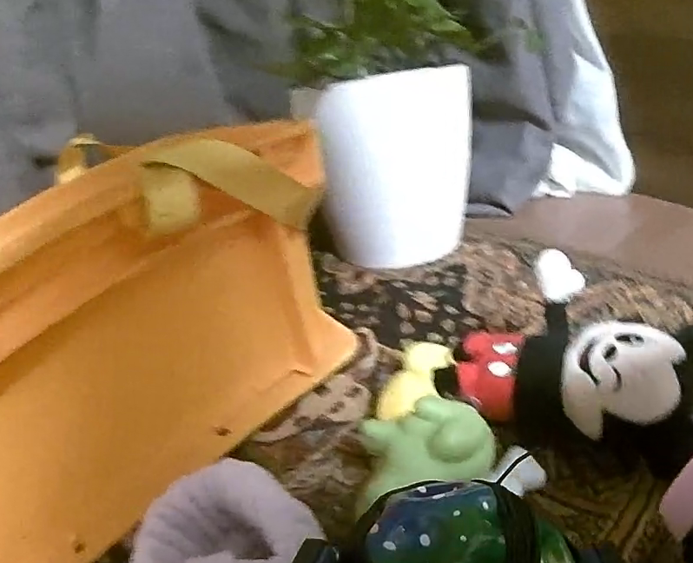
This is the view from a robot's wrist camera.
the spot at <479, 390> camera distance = 0.23m
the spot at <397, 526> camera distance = 0.11m
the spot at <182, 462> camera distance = 0.25m
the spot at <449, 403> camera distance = 0.19m
